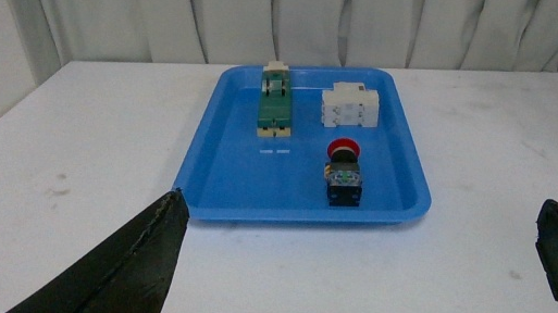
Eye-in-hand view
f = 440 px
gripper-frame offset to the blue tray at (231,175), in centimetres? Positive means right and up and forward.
(-10.7, -25.4, 31.8)
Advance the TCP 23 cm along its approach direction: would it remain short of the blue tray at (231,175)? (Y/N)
Y
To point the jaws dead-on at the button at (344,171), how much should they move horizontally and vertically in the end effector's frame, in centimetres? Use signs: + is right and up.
(2.1, -22.2)
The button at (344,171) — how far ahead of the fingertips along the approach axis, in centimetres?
28.6
